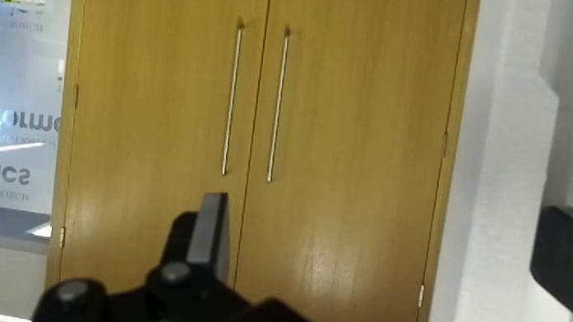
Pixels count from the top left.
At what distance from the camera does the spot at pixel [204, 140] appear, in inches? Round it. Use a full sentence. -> Seen from the camera, the spot at pixel [204, 140] lies at a depth of 99 inches.
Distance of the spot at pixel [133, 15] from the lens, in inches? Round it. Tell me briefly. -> The spot at pixel [133, 15] sits 98 inches from the camera.
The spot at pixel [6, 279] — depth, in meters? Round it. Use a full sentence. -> From the viewpoint of this photo, the spot at pixel [6, 279] is 2.93 meters away.
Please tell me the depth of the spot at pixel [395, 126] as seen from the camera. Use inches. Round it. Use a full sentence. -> In this image, the depth of the spot at pixel [395, 126] is roughly 96 inches.
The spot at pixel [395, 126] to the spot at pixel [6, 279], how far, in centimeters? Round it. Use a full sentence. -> The distance separating the spot at pixel [395, 126] and the spot at pixel [6, 279] is roughly 214 centimeters.
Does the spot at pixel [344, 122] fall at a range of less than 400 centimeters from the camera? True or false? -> True
